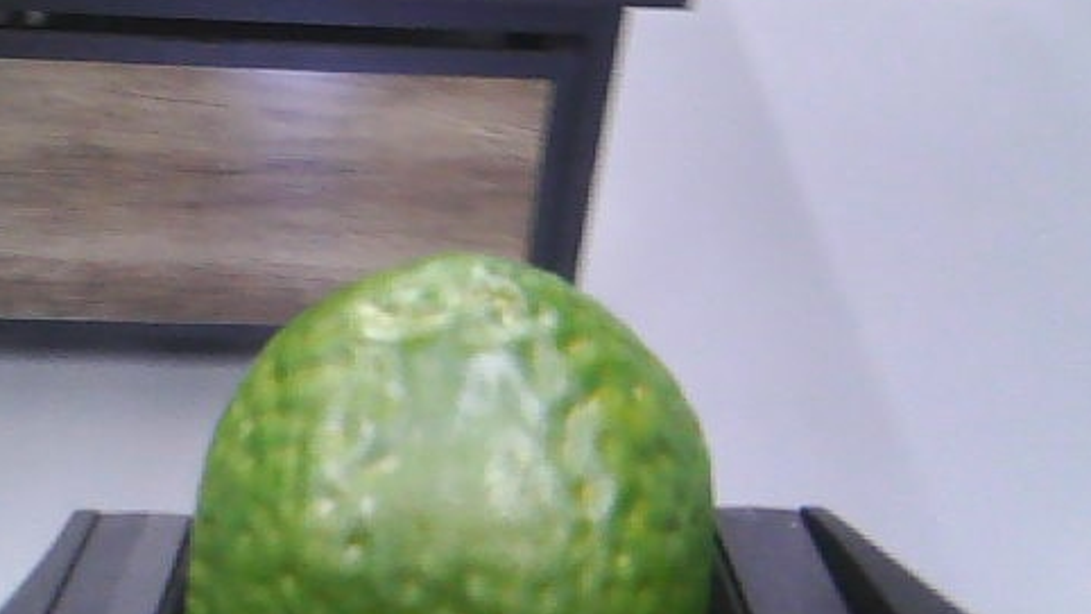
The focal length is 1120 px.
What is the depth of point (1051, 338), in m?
1.737
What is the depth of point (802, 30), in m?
2.452
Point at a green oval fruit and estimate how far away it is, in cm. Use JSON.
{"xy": [451, 578], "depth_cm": 9.5}
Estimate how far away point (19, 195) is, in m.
1.345
